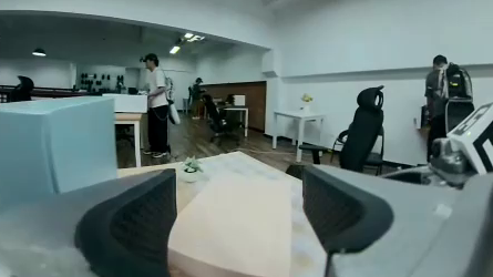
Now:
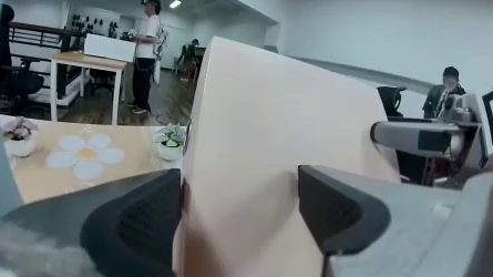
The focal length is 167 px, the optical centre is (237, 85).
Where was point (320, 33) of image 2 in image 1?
[311, 49]
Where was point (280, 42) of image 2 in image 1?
[277, 66]
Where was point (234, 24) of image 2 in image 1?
[232, 58]
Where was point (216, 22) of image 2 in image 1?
[216, 58]
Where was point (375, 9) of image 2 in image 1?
[353, 14]
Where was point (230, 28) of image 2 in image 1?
[230, 61]
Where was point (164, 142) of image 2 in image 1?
[185, 170]
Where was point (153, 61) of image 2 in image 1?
[167, 107]
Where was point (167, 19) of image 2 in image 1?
[170, 64]
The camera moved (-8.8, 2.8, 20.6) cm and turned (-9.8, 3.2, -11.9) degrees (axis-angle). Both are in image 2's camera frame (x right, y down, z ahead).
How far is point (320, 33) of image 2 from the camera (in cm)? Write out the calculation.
Same point in image 1: (311, 49)
Lens distortion: too large to triangulate
Depth: about 275.2 cm
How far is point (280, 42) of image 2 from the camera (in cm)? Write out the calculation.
Same point in image 1: (277, 66)
Lens distortion: small
Corrected for the turn = (277, 66) rotated by (9.8, -3.2, 11.9) degrees = (274, 45)
Shift in x = 274 - 280 = -6 px, too small to triangulate
Depth: about 338.2 cm
